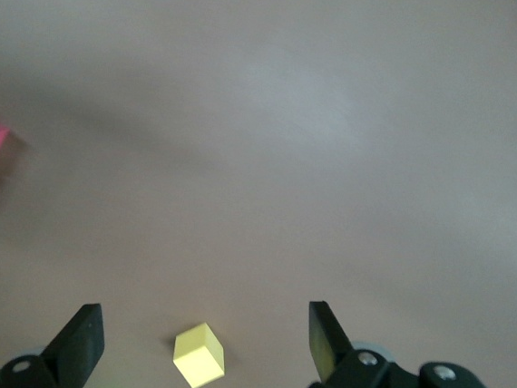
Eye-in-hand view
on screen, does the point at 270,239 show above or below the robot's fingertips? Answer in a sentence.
The point at 270,239 appears above the robot's fingertips in the 2D image.

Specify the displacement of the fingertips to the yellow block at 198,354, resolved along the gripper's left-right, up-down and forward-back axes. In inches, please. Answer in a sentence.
1.4 inches to the left, 10.3 inches down and 14.2 inches forward to get there.

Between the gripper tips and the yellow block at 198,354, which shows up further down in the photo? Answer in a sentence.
In the photo, the yellow block at 198,354 appears further down.

